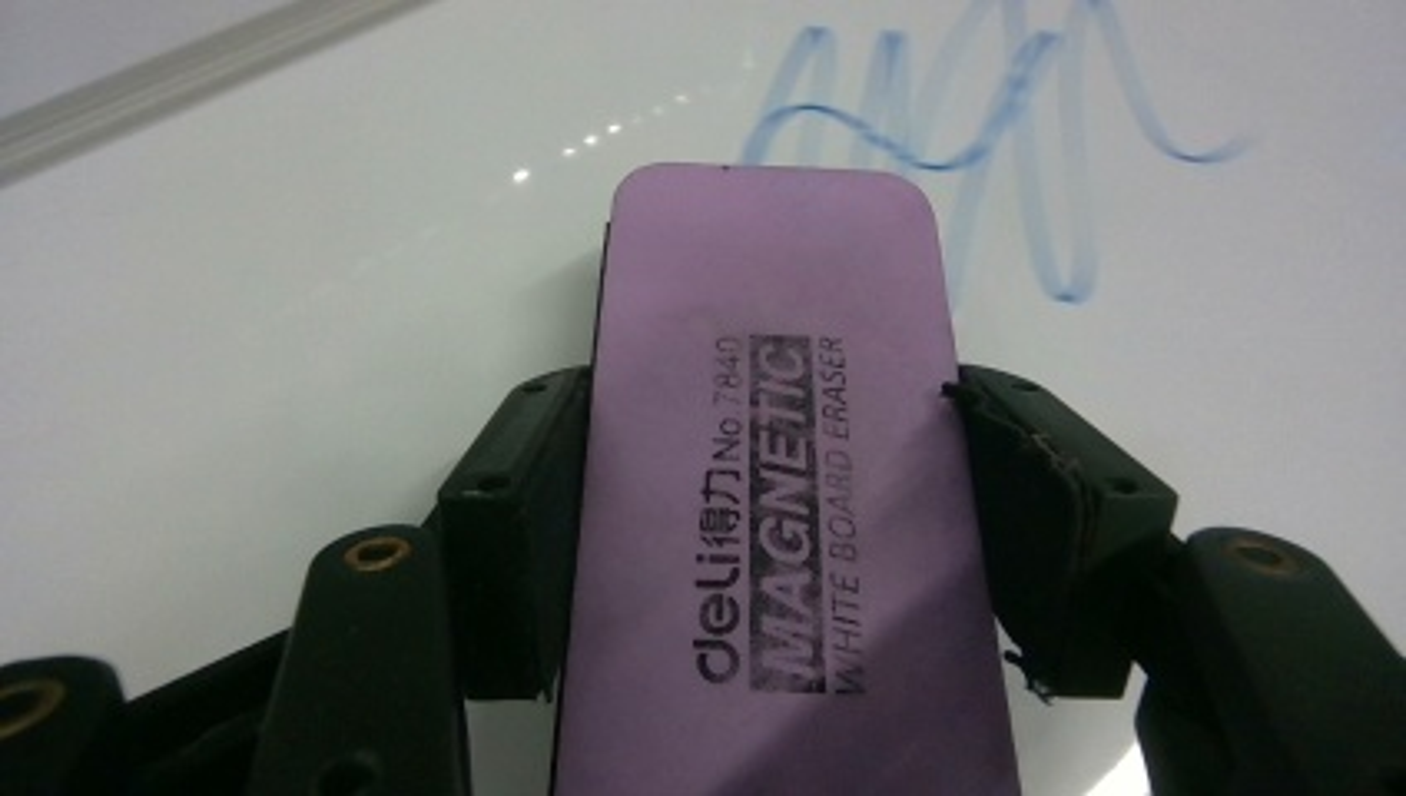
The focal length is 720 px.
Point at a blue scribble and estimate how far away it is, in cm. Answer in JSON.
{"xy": [890, 124], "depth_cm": 15.9}
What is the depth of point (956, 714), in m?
0.074
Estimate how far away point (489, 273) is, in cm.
13.9
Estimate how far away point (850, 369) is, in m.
0.090
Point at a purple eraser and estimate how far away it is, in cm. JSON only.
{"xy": [784, 664], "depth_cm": 7.5}
